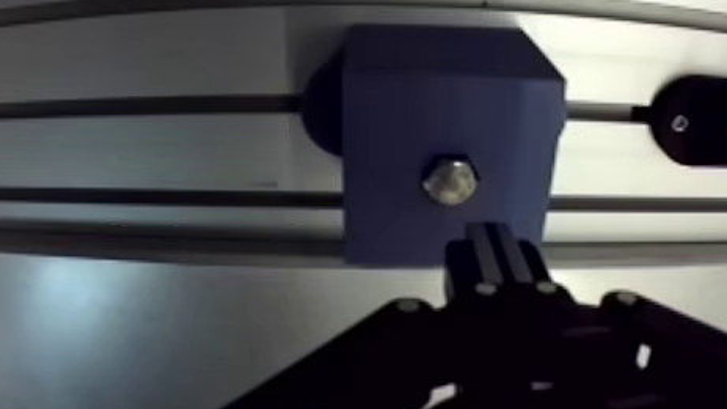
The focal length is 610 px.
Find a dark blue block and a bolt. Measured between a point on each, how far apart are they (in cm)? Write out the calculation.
Dark blue block: at (453, 90), depth ~ 19.4 cm
Bolt: at (449, 181), depth ~ 20.6 cm
Difference across the image ~ 3.0 cm
Depth difference = 20.6 - 19.4 = 1.2 cm
Distance = sqrt(difference across the image**2 + depth difference**2) = sqrt(3.0**2 + 1.2**2) = 3.2 cm
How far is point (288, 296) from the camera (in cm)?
30.8
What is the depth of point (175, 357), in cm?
33.3
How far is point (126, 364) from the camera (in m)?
0.34
